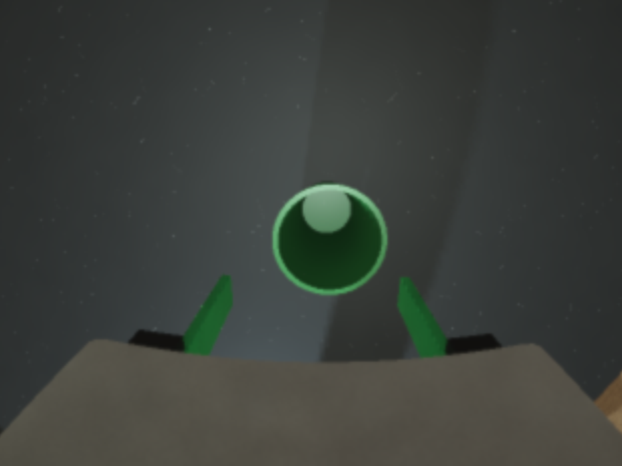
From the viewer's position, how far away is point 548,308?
0.33m

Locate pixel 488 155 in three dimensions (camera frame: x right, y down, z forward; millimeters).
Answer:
(166, -69, 286)

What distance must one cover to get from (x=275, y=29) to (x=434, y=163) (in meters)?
0.18

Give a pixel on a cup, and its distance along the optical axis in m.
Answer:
(330, 240), 0.287 m

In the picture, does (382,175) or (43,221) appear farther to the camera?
(43,221)

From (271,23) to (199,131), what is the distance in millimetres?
116

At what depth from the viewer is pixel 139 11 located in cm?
25.7

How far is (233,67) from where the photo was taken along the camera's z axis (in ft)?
0.89

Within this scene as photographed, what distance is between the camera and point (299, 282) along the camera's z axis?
0.21 meters

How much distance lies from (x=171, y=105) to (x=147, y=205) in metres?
0.10

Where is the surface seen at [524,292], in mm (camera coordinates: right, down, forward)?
(229, 70, 321)

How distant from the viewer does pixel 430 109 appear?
27.7cm

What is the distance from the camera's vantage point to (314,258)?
25.0 cm

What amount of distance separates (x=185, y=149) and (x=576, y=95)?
400 mm

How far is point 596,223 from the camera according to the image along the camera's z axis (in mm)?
300

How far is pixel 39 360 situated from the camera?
373 mm

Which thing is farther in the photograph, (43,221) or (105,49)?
(43,221)
